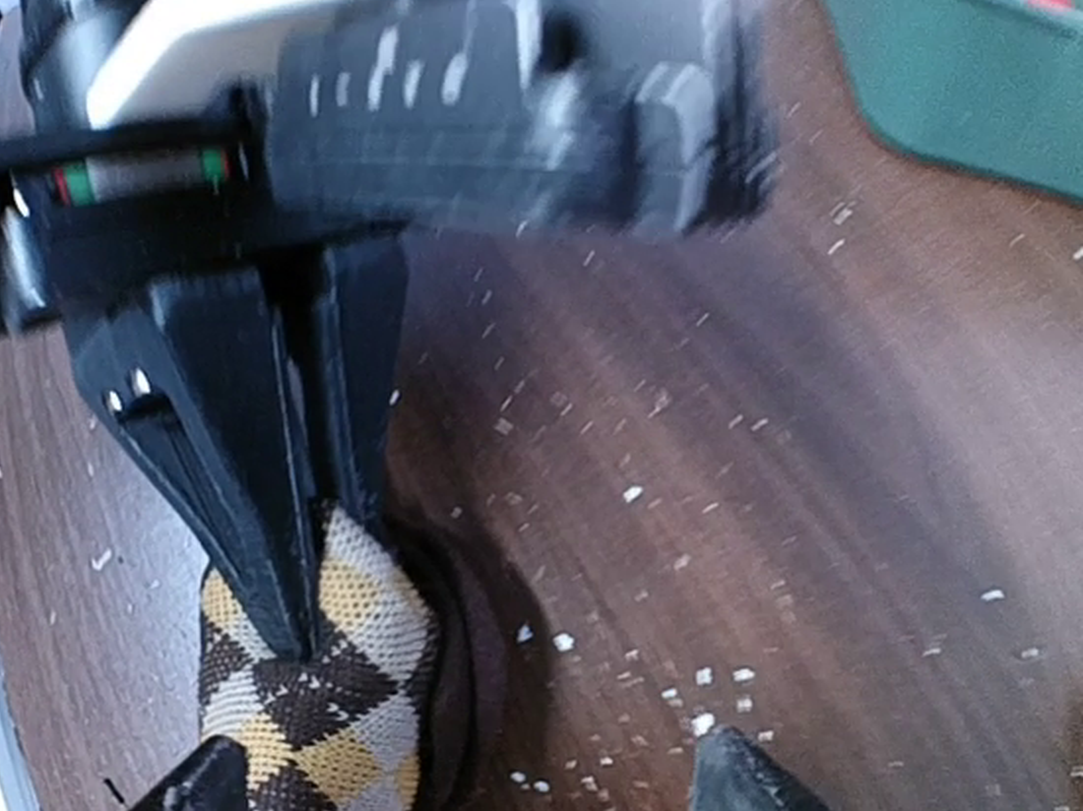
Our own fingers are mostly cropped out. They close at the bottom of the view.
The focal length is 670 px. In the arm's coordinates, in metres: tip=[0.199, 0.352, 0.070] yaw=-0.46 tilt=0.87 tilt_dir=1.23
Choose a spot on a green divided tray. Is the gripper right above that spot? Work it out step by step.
Green divided tray: pixel (967, 75)
Where the gripper would land: (506, 755)
Gap right in the image ≈ 0.167 m
Gap up in the image ≈ 0.176 m
Image right, in the arm's axes = (cos(yaw), sin(yaw)) = (cos(-0.46), sin(-0.46)) = (0.896, -0.444)
Image up, in the arm's axes = (-sin(yaw), cos(yaw)) = (0.444, 0.896)
Move = gap right · image right + gap up · image up = 0.167 · (0.896, -0.444) + 0.176 · (0.444, 0.896) = (0.228, 0.084) m
Target = tip + move = (0.199, 0.352) + (0.228, 0.084) = (0.427, 0.436) m
Length of the move = √(0.228² + 0.084²) = 0.243 m
Lined up (within 0.02 m)? 0.243 ≥ 0.02, so no
